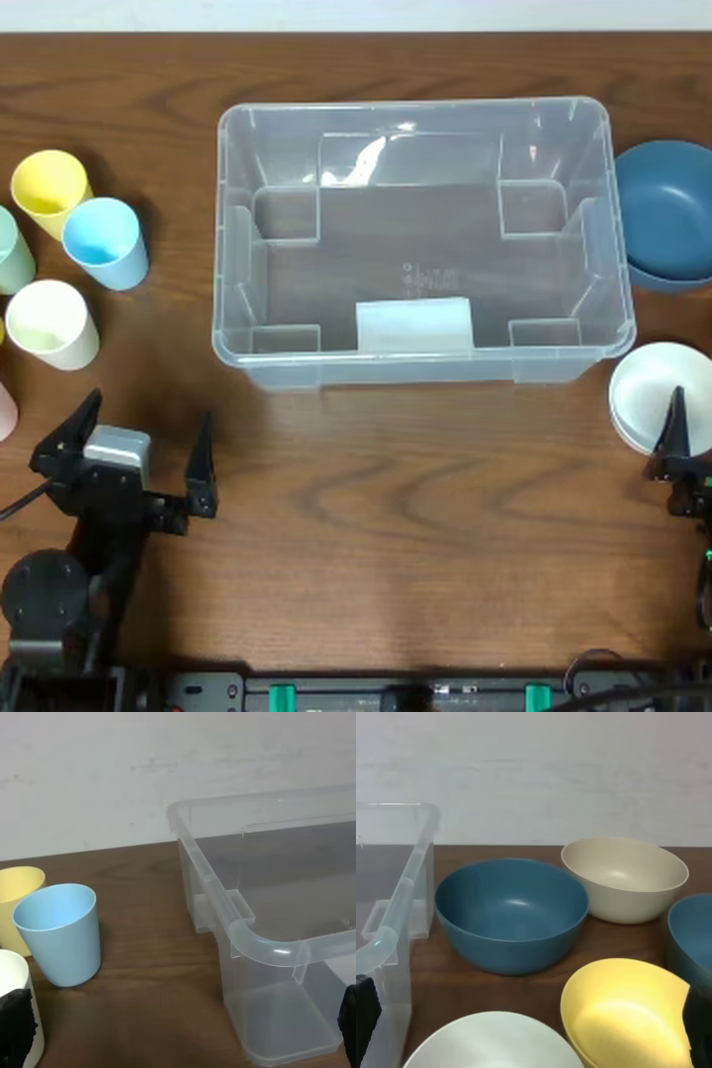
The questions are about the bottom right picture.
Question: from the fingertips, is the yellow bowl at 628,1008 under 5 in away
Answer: no

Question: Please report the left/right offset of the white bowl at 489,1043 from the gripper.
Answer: left 1.1 in

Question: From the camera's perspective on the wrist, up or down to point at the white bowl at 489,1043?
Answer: down

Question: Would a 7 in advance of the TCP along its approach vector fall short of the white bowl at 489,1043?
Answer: no

